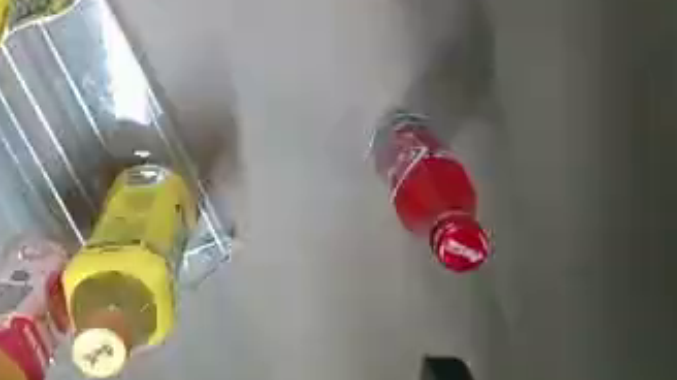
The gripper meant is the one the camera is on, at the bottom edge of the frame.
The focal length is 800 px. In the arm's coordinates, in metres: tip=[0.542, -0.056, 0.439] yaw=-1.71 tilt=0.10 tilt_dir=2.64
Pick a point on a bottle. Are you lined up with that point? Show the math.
Bottle: pixel (118, 281)
Spot straight below the gripper: (254, 46)
Gap right in the image ≈ -0.071 m
Gap up in the image ≈ -0.105 m
Image right, in the arm's axes = (cos(yaw), sin(yaw)) = (cos(-1.71), sin(-1.71)) = (-0.139, -0.990)
Image up, in the arm's axes = (-sin(yaw), cos(yaw)) = (0.990, -0.139)
Move = gap right × image right + gap up × image up = -0.071 × (-0.139, -0.990) + (-0.105) × (0.990, -0.139) = (-0.094, 0.085) m
Target = tip + move = (0.542, -0.056) + (-0.094, 0.085) = (0.448, 0.029) m
Length of the move = √((-0.094)² + 0.085²) = 0.127 m
Lined up (within 0.02 m)? 0.127 ≥ 0.02, so no
